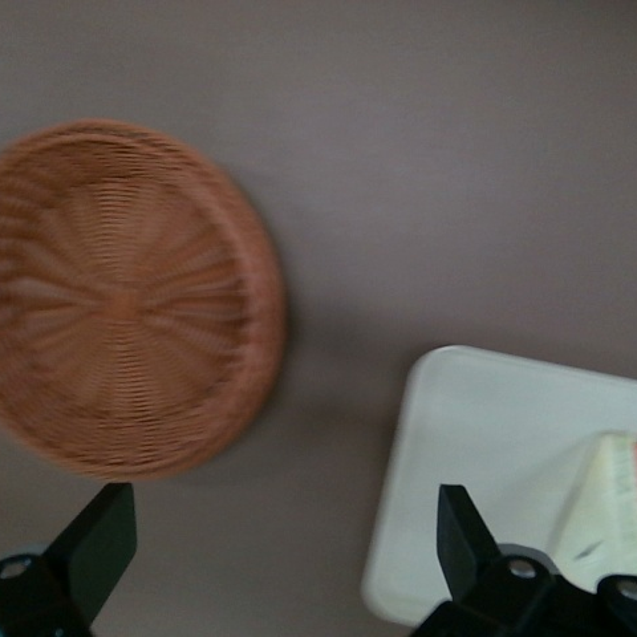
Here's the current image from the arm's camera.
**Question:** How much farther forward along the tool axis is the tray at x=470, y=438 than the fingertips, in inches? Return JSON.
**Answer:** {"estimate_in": 10.7}

